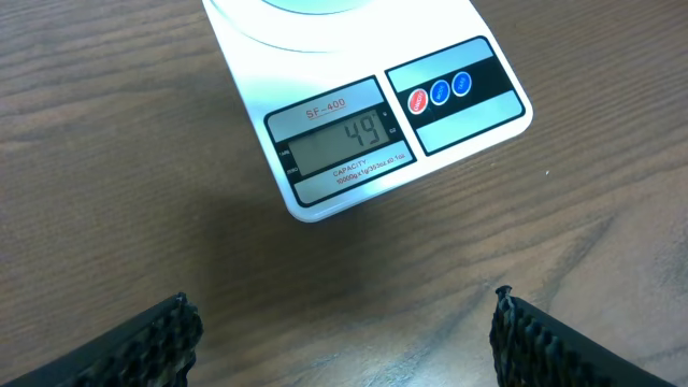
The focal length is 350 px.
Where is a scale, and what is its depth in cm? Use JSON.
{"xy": [381, 90], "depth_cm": 19.7}
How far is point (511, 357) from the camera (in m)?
0.087
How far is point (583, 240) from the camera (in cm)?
19.6
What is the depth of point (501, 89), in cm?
20.4
